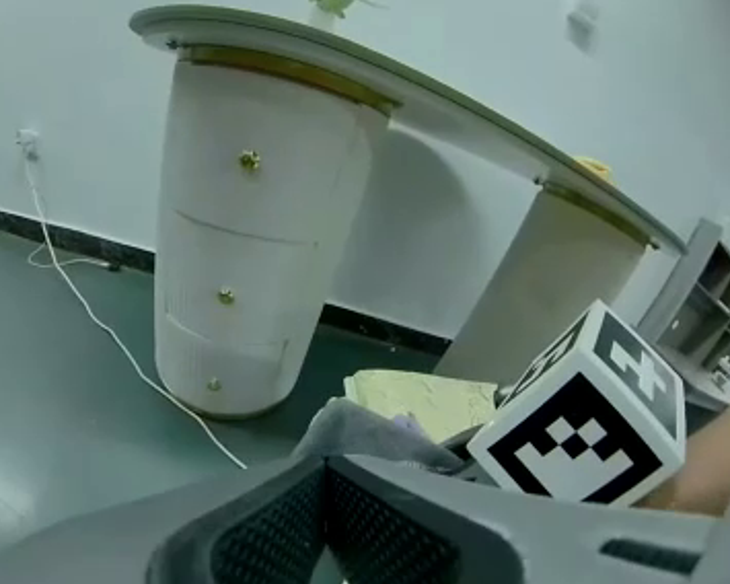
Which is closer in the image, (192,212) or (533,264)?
(192,212)

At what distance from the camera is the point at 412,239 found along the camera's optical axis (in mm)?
1044

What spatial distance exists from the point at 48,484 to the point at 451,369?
100.0 cm

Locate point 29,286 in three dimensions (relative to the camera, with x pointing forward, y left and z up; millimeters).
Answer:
(696, 1120, 35)

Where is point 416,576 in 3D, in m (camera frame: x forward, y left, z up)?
(0.062, -0.016, -0.071)

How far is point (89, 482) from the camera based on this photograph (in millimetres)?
402

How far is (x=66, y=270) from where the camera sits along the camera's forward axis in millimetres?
833

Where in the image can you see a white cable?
(112,336)

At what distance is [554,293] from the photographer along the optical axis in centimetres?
64.2

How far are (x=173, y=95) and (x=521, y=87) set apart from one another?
0.956 metres

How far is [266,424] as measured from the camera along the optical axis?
2.313 feet

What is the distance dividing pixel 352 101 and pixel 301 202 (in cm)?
16.4

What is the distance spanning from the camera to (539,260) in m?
0.658

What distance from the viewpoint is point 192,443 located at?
1.905ft

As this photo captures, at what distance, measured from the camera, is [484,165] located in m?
0.949

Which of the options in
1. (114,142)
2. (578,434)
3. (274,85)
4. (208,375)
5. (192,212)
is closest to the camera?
(578,434)

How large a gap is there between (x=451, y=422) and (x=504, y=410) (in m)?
0.224

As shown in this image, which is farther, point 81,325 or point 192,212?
point 81,325
